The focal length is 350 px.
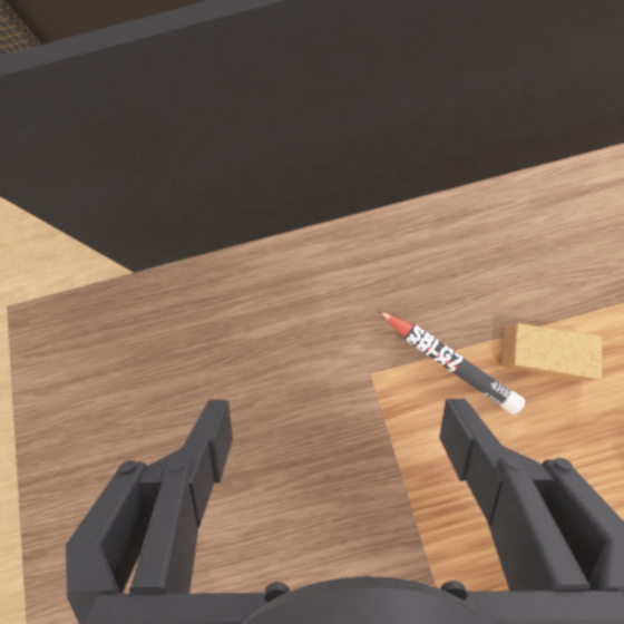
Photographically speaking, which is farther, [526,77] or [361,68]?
[526,77]

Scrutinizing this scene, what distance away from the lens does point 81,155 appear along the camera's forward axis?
36.6cm

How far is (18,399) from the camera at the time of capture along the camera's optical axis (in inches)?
12.96

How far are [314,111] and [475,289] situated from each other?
10.26 inches

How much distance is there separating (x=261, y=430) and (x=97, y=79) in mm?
334

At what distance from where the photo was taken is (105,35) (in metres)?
0.275

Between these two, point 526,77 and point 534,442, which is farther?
point 526,77

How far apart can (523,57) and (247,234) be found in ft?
1.472

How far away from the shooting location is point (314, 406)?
312 mm

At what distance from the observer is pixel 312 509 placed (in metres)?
0.295

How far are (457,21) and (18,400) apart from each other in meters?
0.549

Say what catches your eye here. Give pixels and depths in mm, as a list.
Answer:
- marker (458,366): 297 mm
- box (552,352): 287 mm

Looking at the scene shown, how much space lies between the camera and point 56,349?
337 mm

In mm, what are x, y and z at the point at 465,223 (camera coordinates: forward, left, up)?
(340, -150, 87)

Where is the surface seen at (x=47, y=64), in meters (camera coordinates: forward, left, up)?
(0.273, 0.209, 0.196)

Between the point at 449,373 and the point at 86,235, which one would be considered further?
the point at 86,235

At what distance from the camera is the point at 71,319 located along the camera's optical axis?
343mm

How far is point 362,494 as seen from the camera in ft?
0.968
